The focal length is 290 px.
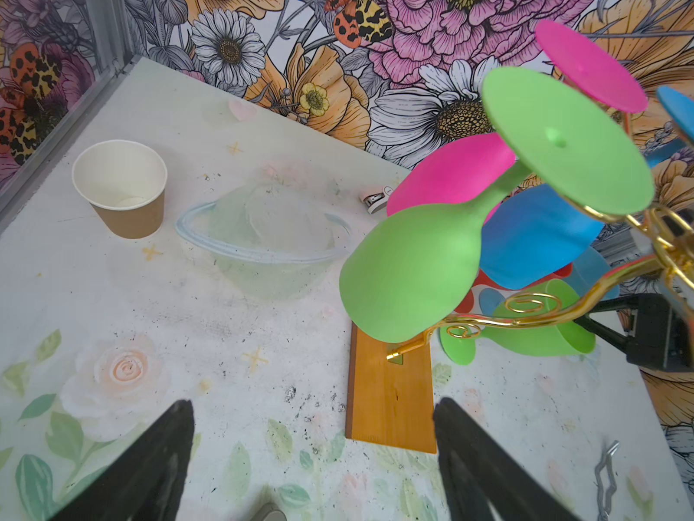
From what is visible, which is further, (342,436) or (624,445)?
(624,445)

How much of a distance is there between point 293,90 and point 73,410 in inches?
21.63

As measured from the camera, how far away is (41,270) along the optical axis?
0.965 feet

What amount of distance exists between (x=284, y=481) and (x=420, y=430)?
0.586 ft

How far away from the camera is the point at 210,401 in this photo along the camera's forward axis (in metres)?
0.320

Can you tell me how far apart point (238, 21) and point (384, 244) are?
0.484 meters

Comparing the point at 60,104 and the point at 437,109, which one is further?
the point at 437,109

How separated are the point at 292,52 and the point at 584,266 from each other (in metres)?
0.570

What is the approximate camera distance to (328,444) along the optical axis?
1.178 feet

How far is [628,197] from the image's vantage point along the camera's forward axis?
11.8cm

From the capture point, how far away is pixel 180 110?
0.462m

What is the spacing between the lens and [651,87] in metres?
0.521

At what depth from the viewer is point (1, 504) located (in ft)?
0.734

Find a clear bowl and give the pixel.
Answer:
(265, 239)

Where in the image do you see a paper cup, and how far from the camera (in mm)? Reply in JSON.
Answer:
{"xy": [121, 189], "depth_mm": 335}

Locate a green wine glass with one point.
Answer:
(409, 275)

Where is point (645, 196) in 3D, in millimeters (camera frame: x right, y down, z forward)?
(110, -23, 122)

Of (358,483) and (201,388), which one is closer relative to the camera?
(201,388)

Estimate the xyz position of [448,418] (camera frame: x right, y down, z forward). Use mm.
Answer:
(31, 45, 96)

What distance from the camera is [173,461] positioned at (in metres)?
0.075
